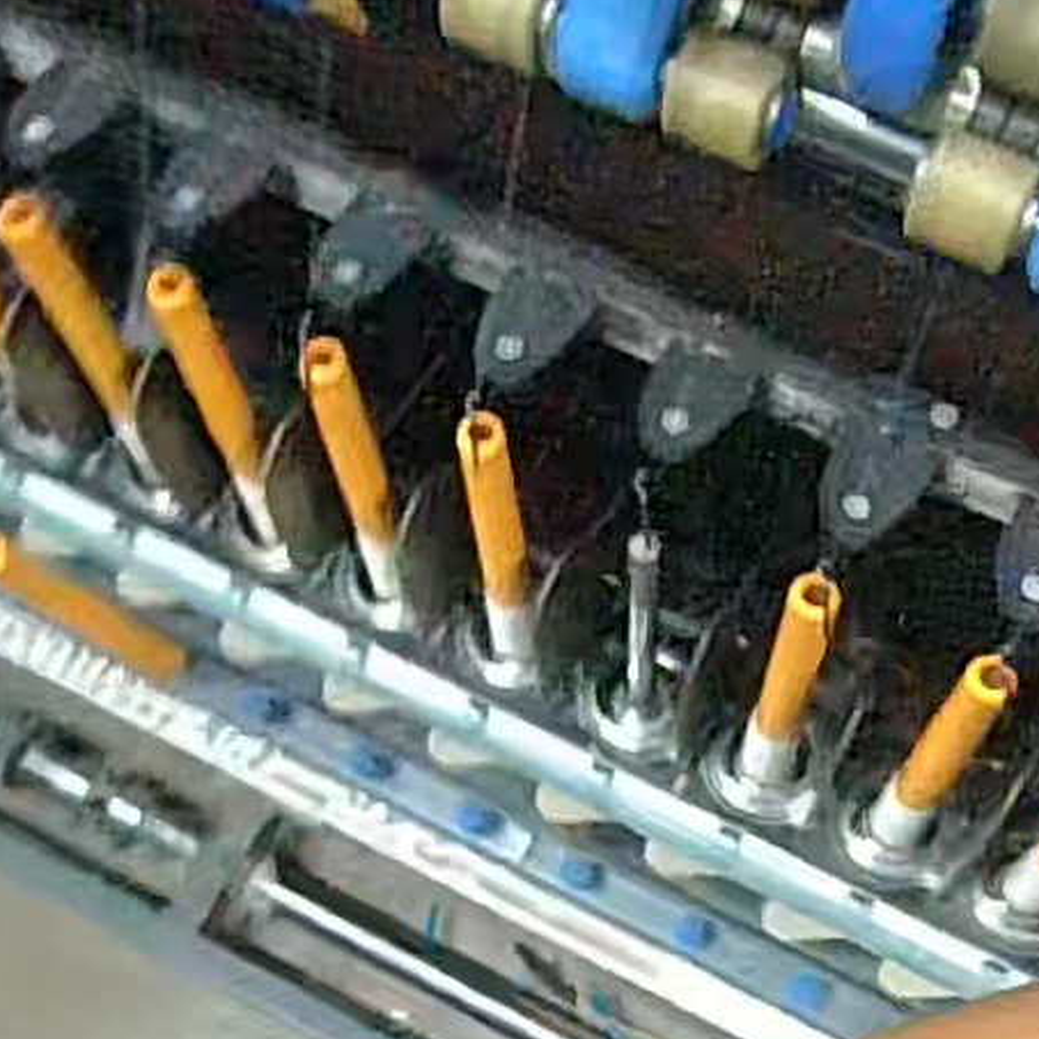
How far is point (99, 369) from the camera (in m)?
0.632
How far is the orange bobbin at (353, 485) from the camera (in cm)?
61.8
